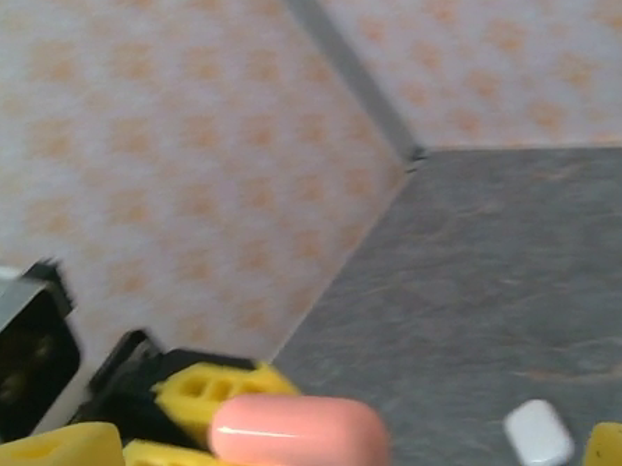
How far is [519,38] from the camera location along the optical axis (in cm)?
64.5

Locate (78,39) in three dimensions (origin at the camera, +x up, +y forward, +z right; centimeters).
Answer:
(23.9, 69.8, -28.7)

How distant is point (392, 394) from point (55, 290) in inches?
18.71

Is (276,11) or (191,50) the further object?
(276,11)

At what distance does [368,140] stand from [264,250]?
0.880 feet

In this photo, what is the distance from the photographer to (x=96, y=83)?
0.71 m

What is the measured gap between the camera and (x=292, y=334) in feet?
2.65

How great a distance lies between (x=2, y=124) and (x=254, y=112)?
0.33 metres

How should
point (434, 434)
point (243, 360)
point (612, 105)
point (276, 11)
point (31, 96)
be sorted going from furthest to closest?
point (276, 11) → point (31, 96) → point (612, 105) → point (434, 434) → point (243, 360)

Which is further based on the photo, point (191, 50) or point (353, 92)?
point (353, 92)

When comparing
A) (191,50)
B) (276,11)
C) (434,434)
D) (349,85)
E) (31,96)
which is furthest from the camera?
(349,85)

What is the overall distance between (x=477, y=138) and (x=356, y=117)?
0.21m

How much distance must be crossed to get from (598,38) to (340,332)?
18.51 inches

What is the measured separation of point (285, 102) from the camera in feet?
2.81

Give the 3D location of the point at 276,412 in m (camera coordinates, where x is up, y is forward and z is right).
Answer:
(-0.059, 0.179, -0.011)

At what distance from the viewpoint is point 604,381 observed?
17.78 inches

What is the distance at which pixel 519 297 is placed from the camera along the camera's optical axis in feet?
1.89

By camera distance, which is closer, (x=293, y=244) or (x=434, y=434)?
(x=434, y=434)

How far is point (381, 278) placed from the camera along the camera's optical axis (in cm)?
75.7

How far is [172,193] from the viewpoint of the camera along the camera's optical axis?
0.78m

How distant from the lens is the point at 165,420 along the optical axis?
0.21m

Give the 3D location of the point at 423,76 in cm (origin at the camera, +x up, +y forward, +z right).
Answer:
(23.7, 81.5, 17.0)

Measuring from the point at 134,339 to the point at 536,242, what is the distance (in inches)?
19.64
